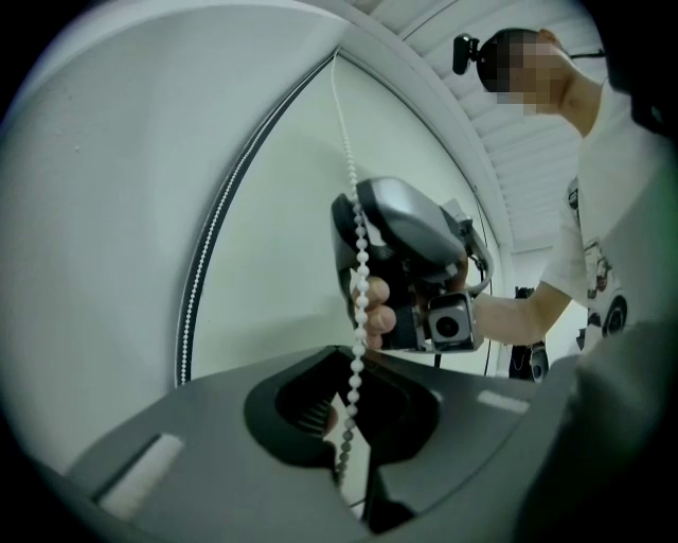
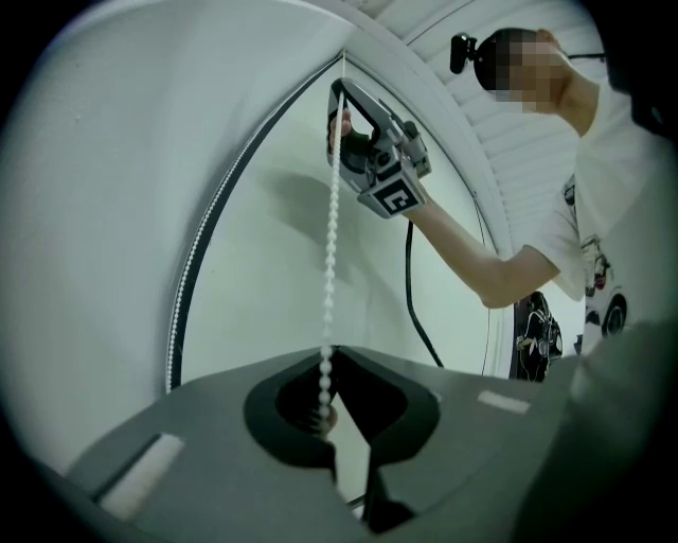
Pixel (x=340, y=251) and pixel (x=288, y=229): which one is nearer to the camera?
Pixel (x=288, y=229).
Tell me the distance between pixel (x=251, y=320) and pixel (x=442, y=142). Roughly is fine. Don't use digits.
One hundred forty-nine centimetres.
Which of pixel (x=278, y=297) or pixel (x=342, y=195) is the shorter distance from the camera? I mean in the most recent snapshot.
Pixel (x=278, y=297).
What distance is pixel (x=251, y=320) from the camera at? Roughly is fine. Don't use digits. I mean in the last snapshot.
Sixteen centimetres.
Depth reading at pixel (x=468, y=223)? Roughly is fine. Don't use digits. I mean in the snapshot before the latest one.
Twelve centimetres.
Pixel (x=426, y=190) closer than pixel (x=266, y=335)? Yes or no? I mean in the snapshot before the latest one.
No.
